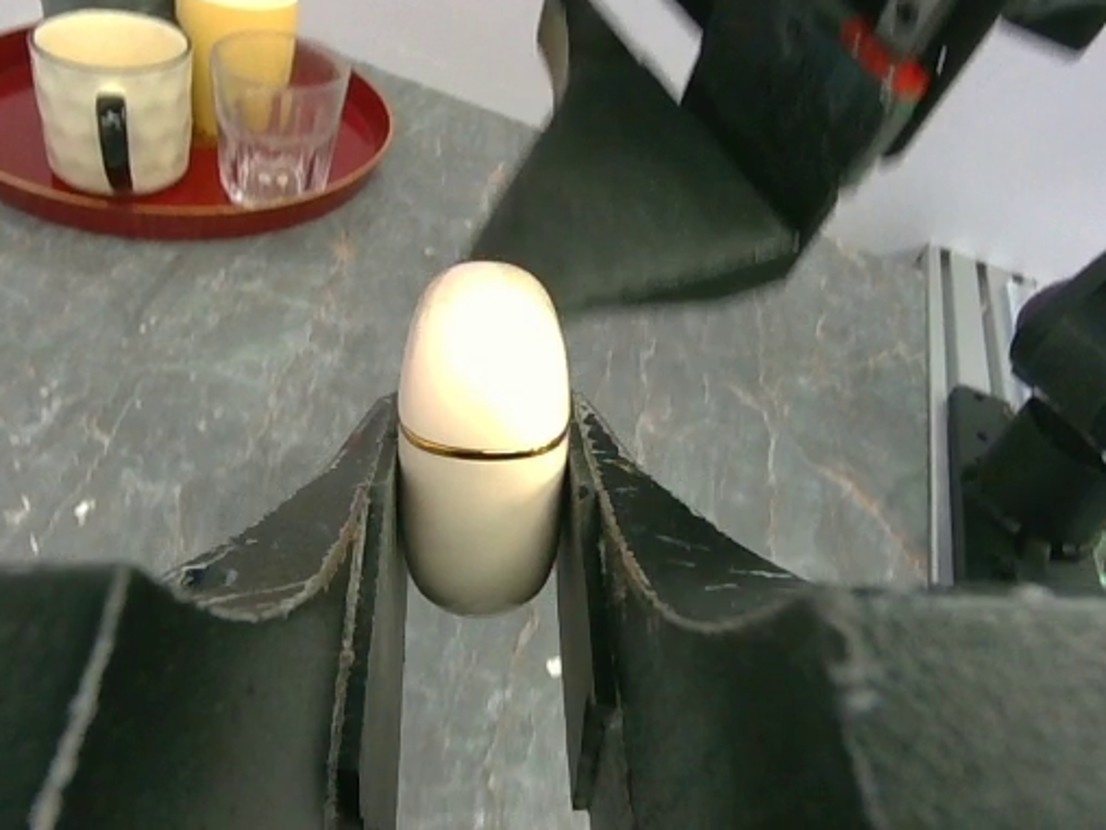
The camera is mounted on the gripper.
A gripper closing on the case needs an opening of about 2cm.
The range from the camera to the case is 10cm.
Taking its longest dimension, the case measures about 5cm.
